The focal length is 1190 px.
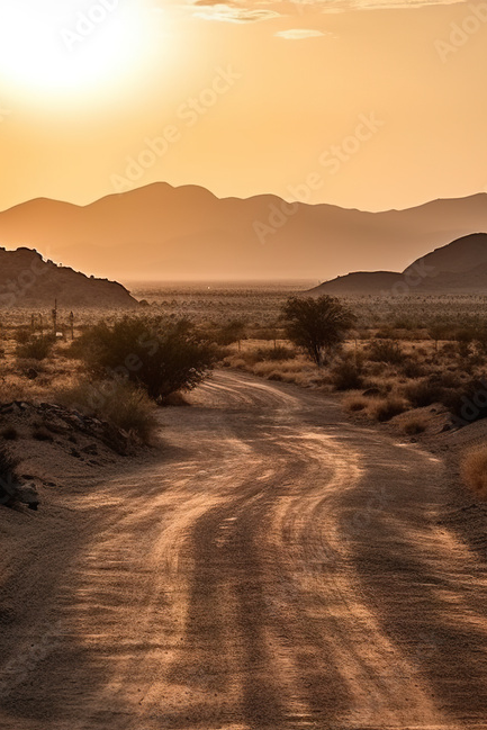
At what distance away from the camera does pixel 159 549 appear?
54.8ft

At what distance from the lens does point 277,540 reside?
56.7 feet

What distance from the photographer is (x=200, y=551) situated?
16.5 metres

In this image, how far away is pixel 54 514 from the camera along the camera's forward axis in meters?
19.6

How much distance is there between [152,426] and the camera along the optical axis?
3167 cm

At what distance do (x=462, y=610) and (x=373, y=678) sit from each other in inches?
122

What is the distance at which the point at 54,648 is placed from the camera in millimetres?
11540

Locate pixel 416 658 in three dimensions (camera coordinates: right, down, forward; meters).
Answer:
(1.62, 2.74, 11.08)

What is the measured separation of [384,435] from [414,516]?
14.3 m

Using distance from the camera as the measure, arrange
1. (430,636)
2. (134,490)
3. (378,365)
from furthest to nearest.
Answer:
(378,365), (134,490), (430,636)

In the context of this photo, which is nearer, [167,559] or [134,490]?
[167,559]

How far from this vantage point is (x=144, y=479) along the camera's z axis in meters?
24.5

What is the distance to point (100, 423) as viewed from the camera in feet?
97.9

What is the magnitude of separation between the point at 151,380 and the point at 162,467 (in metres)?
15.9

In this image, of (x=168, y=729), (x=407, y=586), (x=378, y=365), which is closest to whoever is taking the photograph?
(x=168, y=729)

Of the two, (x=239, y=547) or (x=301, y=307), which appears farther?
(x=301, y=307)

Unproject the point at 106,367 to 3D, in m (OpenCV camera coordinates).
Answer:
(-4.86, 0.08, 41.93)

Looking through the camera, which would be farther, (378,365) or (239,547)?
(378,365)

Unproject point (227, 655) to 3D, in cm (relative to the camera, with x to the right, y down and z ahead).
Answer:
(-15, 275, 1126)

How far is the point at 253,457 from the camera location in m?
28.4

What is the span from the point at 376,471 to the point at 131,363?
59.8 ft

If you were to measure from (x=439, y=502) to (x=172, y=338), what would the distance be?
73.0ft

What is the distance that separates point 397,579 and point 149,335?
92.4 ft
